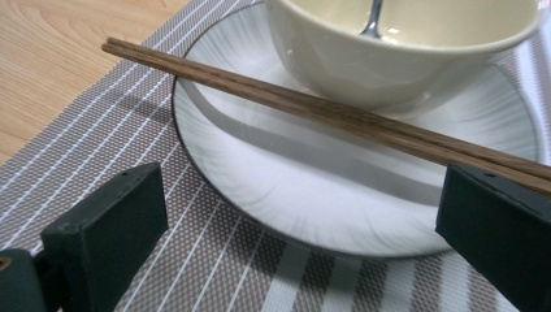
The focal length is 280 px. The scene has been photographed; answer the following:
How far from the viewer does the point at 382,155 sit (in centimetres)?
14.9

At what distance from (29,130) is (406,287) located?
0.21 meters

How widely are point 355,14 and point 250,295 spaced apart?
0.17m

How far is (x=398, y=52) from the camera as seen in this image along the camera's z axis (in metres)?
0.09

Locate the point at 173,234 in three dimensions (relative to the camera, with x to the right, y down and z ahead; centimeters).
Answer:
(-4.7, 3.6, 12.9)

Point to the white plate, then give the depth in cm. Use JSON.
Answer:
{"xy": [221, 130], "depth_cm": 15.0}

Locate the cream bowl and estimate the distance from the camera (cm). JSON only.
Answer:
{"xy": [402, 59], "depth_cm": 9.5}

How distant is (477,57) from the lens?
0.312 ft

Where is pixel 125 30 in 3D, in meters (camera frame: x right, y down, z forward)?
(-0.116, -0.097, 0.218)

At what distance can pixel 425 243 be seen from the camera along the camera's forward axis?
4.17 inches

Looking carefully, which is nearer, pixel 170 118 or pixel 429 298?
pixel 429 298

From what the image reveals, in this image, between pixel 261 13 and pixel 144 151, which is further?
pixel 261 13

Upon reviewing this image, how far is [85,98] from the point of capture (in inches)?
6.92

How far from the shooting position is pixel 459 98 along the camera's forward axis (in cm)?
16.7

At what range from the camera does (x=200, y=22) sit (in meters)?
0.23

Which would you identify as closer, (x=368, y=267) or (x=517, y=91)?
(x=368, y=267)

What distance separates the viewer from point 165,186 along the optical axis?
143 mm

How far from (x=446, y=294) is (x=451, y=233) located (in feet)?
0.19

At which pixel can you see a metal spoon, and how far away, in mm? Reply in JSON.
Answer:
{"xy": [373, 20], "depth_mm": 160}

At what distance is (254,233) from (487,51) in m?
0.11
